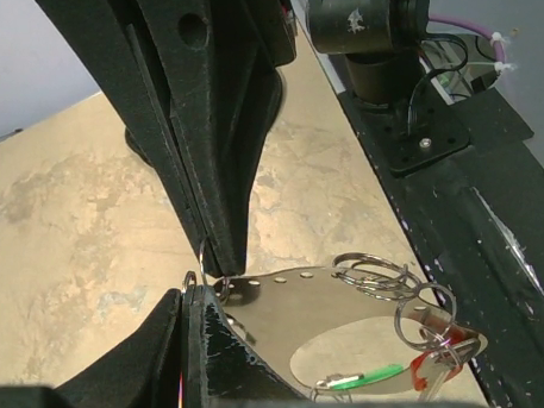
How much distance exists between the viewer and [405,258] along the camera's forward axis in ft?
1.365

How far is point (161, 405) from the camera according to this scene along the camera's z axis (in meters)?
0.076

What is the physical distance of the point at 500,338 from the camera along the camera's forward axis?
0.359 m

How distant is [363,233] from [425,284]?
0.100 meters

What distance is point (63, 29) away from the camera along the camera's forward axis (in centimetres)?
13.6

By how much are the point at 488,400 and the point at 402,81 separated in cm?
25.9

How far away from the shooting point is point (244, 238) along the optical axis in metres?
0.173

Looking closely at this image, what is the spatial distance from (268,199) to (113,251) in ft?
0.564

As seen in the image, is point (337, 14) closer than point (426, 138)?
Yes

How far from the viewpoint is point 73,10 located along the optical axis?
0.132 m

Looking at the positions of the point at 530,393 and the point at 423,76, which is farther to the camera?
the point at 423,76

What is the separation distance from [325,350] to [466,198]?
6.51 inches

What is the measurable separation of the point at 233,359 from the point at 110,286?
1.429 ft

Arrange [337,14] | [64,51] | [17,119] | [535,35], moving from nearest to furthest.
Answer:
[337,14], [535,35], [64,51], [17,119]

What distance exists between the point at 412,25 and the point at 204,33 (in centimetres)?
30.0

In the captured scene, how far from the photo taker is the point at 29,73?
2.355 feet

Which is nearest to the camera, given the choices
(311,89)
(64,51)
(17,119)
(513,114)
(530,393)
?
(530,393)

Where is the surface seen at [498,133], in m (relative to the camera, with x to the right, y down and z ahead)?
(0.186, -0.058, 0.446)

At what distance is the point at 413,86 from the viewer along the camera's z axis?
46.5 centimetres

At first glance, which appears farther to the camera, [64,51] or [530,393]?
[64,51]

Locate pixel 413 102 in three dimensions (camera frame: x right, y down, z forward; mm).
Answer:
(123, -89, 466)

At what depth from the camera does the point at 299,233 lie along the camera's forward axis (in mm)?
460

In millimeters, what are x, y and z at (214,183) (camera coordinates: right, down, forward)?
(-18, -6, 156)
